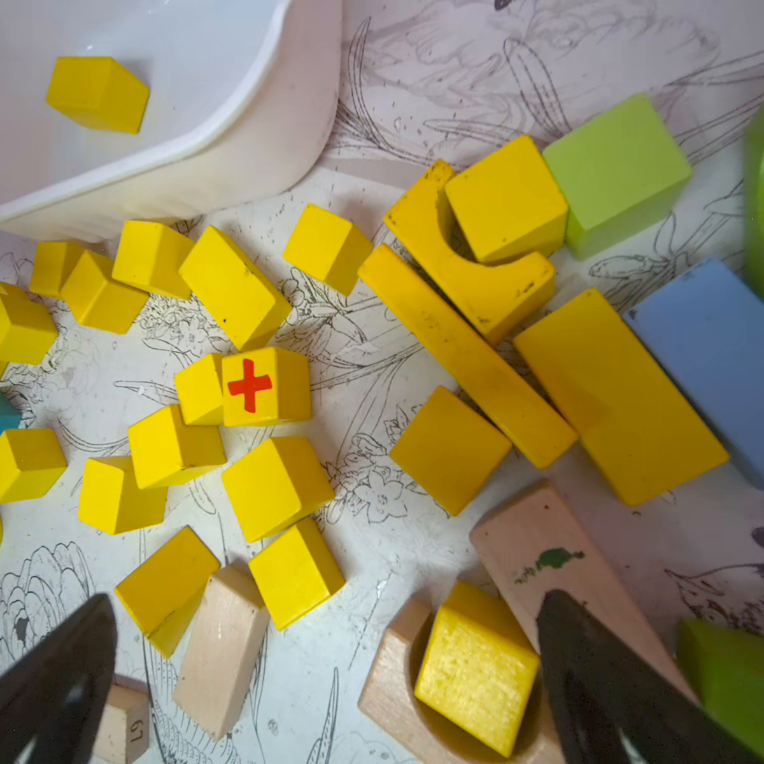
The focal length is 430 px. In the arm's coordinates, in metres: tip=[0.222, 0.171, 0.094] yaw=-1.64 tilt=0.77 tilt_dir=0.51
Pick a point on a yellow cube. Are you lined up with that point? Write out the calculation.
Yellow cube: pixel (482, 661)
Spot straight below the gripper: (428, 545)
Error right in the picture ≈ 0.024 m
Error up in the picture ≈ -0.024 m
Picture right, in the arm's axes = (cos(yaw), sin(yaw)) = (cos(-1.64), sin(-1.64)) = (-0.069, -0.998)
Picture up, in the arm's axes = (-sin(yaw), cos(yaw)) = (0.998, -0.069)
Move = error right × picture right + error up × picture up = 0.024 × (-0.069, -0.998) + (-0.024) × (0.998, -0.069) = (-0.026, -0.022) m
Goal = tip + move = (0.222, 0.171) + (-0.026, -0.022) = (0.196, 0.149) m
Length of the move = √((-0.026)² + (-0.022)²) = 0.034 m
Lined up (within 0.02 m)? 0.034 ≥ 0.02, so no
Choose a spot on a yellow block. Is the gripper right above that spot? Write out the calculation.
Yellow block: pixel (648, 441)
Spot straight below the gripper: (428, 545)
Error right in the picture ≈ 0.073 m
Error up in the picture ≈ 0.038 m
Picture right, in the arm's axes = (cos(yaw), sin(yaw)) = (cos(-1.64), sin(-1.64)) = (-0.069, -0.998)
Picture up, in the arm's axes = (-sin(yaw), cos(yaw)) = (0.998, -0.069)
Move = error right × picture right + error up × picture up = 0.073 × (-0.069, -0.998) + 0.038 × (0.998, -0.069) = (0.033, -0.075) m
Goal = tip + move = (0.222, 0.171) + (0.033, -0.075) = (0.255, 0.096) m
Length of the move = √(0.033² + (-0.075)²) = 0.082 m
Lined up (within 0.02 m)? 0.082 ≥ 0.02, so no
